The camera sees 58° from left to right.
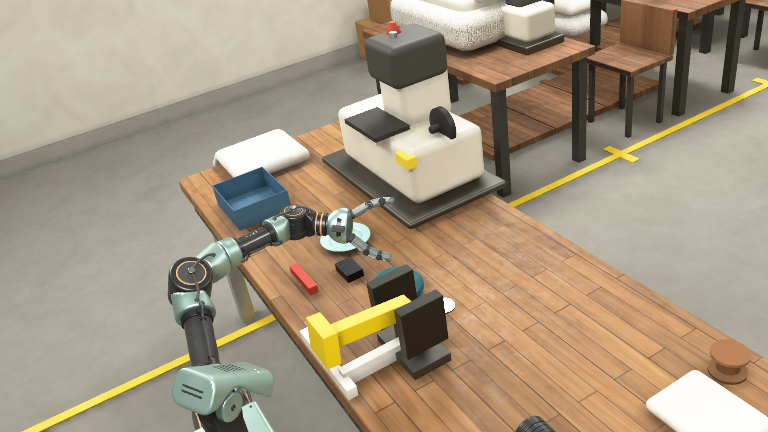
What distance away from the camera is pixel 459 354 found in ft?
6.246

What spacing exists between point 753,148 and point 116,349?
3689 mm

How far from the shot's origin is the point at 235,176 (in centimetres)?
291.4

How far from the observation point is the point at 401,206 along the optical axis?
254.2 cm

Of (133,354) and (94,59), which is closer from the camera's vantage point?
(133,354)

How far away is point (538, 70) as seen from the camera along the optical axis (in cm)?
371.3

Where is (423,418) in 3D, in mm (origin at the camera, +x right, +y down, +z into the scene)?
(99, 506, 1734)

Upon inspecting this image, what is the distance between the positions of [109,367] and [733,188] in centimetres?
333.4

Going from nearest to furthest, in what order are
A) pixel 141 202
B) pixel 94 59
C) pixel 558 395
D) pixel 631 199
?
pixel 558 395
pixel 631 199
pixel 141 202
pixel 94 59

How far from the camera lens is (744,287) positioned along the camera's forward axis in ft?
10.158

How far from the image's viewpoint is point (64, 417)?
3008 millimetres

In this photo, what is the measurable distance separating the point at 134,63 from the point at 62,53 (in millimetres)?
523

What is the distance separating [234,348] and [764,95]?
3.788 m

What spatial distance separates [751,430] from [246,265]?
1.594 meters

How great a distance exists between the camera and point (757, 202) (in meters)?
3.620

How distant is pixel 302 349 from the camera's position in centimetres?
207.4

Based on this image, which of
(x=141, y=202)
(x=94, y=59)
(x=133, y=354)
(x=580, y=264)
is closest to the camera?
(x=580, y=264)

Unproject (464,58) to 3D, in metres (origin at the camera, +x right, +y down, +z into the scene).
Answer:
(0.461, -0.903, 3.980)

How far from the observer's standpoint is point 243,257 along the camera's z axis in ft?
5.337

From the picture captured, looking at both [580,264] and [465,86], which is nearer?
[580,264]

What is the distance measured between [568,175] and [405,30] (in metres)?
1.889

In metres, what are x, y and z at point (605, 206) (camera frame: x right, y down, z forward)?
(1.210, -0.052, 3.791)

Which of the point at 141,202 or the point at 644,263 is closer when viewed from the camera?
the point at 644,263
